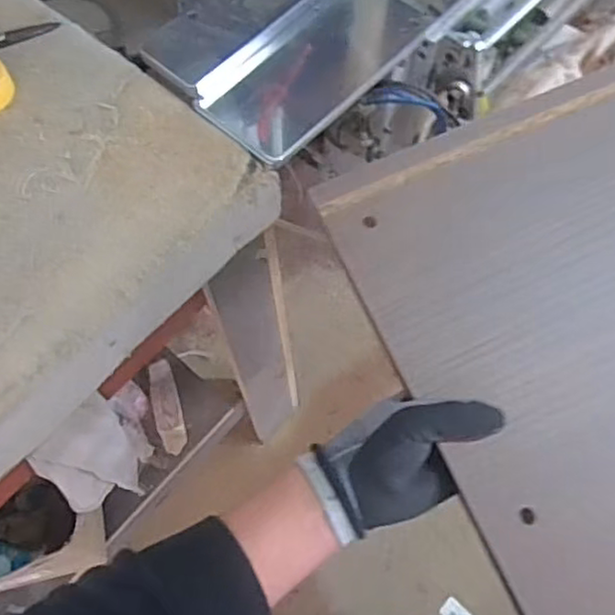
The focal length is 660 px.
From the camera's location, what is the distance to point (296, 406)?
1.542 metres

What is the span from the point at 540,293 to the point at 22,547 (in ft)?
3.264

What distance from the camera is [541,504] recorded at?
18.85 inches

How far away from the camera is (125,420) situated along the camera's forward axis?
3.068 ft

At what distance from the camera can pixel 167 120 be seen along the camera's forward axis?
739mm

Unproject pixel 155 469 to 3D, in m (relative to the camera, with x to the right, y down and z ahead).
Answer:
(-0.274, 0.289, 1.191)

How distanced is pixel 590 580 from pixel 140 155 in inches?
22.46

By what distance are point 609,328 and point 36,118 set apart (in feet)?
2.074

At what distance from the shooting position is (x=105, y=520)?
3.695ft

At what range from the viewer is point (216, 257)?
0.739 metres

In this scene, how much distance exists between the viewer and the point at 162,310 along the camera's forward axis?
716 mm

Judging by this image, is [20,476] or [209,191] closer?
[209,191]

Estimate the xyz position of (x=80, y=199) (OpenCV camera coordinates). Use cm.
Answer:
(-24.8, -11.8, 69.9)

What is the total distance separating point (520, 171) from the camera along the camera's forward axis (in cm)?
52.9

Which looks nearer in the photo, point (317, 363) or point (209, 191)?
point (209, 191)

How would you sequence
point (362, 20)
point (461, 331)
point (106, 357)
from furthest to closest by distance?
point (362, 20) → point (106, 357) → point (461, 331)

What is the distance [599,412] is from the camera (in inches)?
20.00

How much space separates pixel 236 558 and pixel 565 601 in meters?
0.219

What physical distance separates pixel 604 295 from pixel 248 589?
33.3cm

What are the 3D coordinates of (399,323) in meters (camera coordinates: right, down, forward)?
(0.068, 0.011, 0.505)

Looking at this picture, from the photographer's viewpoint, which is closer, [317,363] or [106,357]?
[106,357]

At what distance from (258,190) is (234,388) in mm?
613

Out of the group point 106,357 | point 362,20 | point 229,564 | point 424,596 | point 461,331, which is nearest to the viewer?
point 229,564
